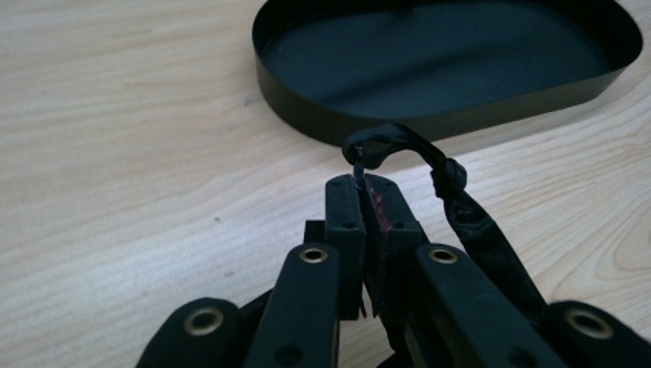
- Out of the surface at (401, 302) and the surface at (617, 204), which is closer in?
A) the surface at (617, 204)
B) the surface at (401, 302)
- B
- what is distance of the surface at (593, 115) to the camera
A) 9.0 centimetres
B) 14.7 centimetres
C) 24.1 centimetres
- C
- Is the surface at (430, 335) further away from the camera than the surface at (287, 226)?
A) Yes
B) No
- B
- Answer this for the image: the surface at (313, 284) closer to the camera than the surface at (16, 238)?
A) Yes
B) No
- A
- How long would a straight line from the surface at (313, 284) to the surface at (401, 302) be?
A) 6.2 centimetres
B) 2.9 centimetres
- B
- Judging from the image, how far is the surface at (16, 238) from the surface at (617, 204)?
A) 23.0 centimetres
B) 33.0 centimetres
- B
